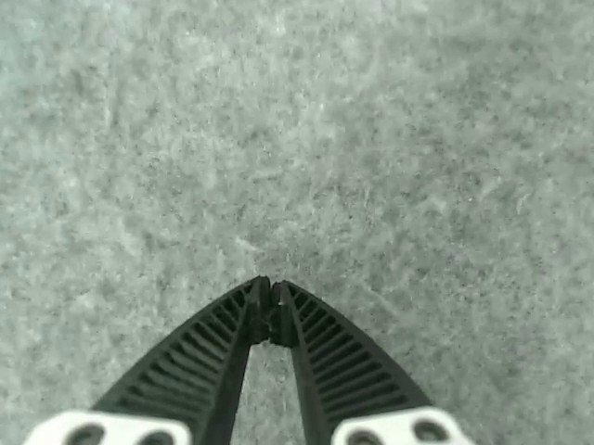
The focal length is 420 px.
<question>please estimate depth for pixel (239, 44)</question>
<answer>approximately 5.6 in</answer>
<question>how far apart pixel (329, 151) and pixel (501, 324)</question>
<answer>approximately 3.1 in</answer>
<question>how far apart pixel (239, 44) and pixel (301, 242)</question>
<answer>approximately 2.8 in</answer>
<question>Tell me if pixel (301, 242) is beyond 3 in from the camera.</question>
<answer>yep</answer>
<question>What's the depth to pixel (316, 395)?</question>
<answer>approximately 3.3 in</answer>
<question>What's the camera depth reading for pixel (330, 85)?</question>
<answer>approximately 5.6 in</answer>
